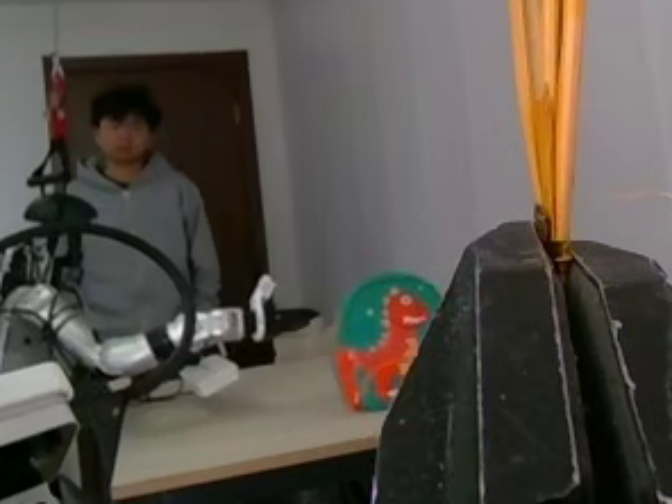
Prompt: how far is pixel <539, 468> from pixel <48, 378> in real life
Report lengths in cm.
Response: About 29.3 cm.

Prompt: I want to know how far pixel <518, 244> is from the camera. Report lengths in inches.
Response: I'd estimate 3.4 in.

